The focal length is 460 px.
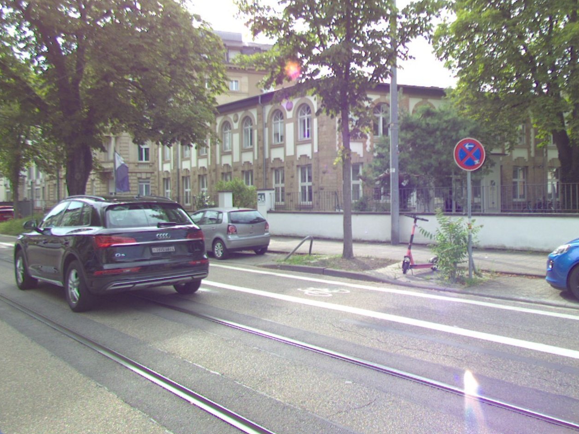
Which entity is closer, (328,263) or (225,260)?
(225,260)

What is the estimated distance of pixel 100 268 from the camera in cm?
633

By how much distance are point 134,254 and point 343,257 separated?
6050 millimetres

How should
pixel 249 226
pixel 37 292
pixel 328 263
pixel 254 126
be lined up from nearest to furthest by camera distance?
pixel 37 292, pixel 328 263, pixel 249 226, pixel 254 126

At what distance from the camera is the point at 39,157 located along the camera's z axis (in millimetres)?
34727

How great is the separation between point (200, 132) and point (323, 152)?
24.5 feet

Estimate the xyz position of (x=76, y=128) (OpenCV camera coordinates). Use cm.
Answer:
(-993, -408, 2278)

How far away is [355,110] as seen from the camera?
1138 cm

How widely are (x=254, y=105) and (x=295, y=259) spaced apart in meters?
19.8

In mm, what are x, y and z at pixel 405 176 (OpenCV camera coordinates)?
(4713, -1575, 18175)

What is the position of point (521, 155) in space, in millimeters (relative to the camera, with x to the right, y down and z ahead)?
(15163, -3898, 28355)

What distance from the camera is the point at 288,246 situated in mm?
15694

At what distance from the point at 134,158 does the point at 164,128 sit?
2860 centimetres

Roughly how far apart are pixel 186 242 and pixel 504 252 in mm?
9056

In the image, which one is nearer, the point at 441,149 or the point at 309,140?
the point at 441,149

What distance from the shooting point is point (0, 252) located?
17541 mm

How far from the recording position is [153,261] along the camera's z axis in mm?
5684

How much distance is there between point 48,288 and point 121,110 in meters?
13.7

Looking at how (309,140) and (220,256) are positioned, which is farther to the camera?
(309,140)

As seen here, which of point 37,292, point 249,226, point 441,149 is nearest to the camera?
point 37,292

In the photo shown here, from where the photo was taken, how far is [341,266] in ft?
33.7

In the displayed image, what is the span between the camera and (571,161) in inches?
798

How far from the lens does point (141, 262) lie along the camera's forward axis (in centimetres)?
567
